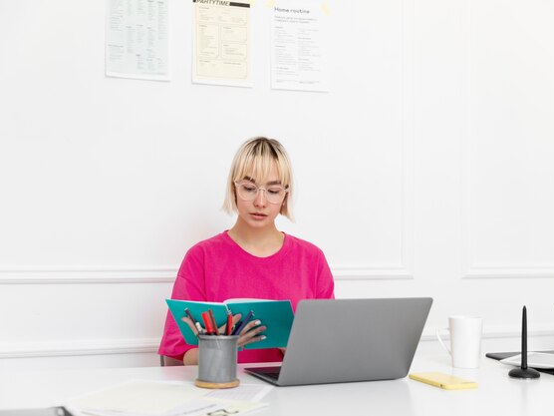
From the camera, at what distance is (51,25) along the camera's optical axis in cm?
258

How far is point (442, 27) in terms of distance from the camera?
310 cm

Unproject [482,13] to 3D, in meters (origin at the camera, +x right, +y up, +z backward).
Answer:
(0.89, 0.84, -3.17)

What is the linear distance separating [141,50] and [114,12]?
0.54ft

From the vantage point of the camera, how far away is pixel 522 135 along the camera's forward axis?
322 centimetres

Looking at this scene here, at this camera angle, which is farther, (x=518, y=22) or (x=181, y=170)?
(x=518, y=22)

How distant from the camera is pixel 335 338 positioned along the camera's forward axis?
158 centimetres

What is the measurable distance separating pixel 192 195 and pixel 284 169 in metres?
0.58

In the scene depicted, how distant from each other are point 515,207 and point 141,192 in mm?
1627

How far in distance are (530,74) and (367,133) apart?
2.81ft

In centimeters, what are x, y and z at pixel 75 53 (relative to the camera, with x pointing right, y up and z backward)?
(-71, 55, -260)

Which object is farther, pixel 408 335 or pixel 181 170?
pixel 181 170

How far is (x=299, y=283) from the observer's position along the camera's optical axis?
2362mm

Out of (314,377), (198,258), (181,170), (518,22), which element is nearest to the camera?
(314,377)

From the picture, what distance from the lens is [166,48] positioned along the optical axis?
2.71 m

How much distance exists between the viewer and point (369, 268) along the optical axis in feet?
9.65

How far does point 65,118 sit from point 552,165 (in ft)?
6.86

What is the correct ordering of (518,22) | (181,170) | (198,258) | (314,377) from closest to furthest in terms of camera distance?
(314,377) → (198,258) → (181,170) → (518,22)

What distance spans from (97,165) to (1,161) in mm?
318

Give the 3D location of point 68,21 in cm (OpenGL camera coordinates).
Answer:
(-74, 66, -259)

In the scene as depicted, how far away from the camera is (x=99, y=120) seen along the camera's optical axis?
8.63 ft

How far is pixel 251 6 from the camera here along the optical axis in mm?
2812
